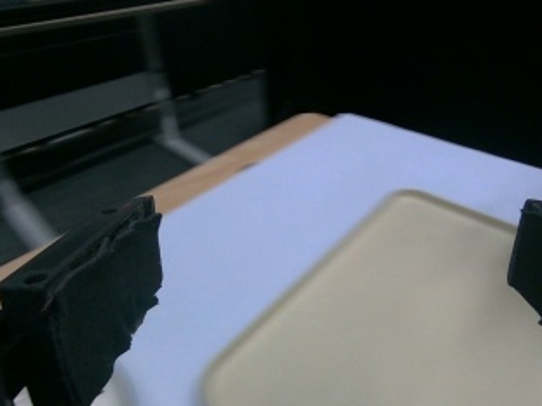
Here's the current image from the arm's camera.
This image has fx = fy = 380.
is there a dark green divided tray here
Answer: no
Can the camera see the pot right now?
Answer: no
